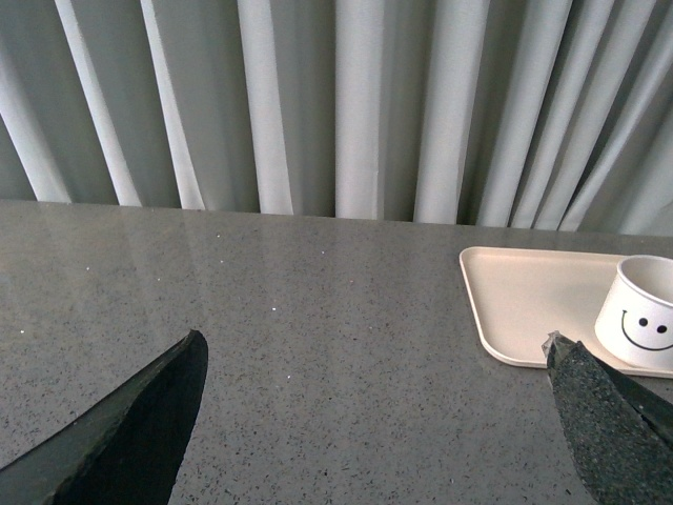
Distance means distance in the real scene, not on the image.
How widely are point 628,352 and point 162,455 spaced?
0.473 meters

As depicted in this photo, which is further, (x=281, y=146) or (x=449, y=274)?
(x=281, y=146)

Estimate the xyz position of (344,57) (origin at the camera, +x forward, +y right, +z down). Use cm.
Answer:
(56.1, 1.1, -27.0)

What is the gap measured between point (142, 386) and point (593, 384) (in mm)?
87

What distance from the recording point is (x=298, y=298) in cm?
51.4

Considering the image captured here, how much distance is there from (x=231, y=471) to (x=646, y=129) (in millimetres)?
688

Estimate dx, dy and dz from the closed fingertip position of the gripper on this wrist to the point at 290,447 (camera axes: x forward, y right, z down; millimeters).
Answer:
(241, -46, 133)

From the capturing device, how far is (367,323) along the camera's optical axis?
0.474 m

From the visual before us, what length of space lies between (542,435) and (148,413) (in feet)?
1.213

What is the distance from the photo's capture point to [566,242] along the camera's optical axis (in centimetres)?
64.1

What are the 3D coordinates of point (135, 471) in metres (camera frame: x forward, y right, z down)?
(0.071, -0.034, 0.037)

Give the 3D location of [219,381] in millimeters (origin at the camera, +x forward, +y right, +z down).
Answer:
(400, -111, 117)

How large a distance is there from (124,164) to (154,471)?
27.91 inches

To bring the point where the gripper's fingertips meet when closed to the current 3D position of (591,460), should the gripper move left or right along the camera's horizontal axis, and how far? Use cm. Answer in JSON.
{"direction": "right", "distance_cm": 4.3}

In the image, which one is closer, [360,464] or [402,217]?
[360,464]

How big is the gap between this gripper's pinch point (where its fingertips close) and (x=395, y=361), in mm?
337

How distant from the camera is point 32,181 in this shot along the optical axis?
2.388ft

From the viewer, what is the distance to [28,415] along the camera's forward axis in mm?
366

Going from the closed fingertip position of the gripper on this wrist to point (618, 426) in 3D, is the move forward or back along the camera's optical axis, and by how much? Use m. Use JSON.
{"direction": "back", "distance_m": 0.025}

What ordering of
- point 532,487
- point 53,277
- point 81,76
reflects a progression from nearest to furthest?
point 532,487, point 53,277, point 81,76

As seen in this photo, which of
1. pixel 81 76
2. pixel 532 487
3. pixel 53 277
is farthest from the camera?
pixel 81 76

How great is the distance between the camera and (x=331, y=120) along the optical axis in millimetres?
649

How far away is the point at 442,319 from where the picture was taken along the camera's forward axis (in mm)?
480

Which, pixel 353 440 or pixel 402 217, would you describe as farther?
pixel 402 217

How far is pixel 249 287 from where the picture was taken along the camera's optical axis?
1.749 feet

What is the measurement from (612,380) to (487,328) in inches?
16.14

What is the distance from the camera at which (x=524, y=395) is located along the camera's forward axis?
389mm
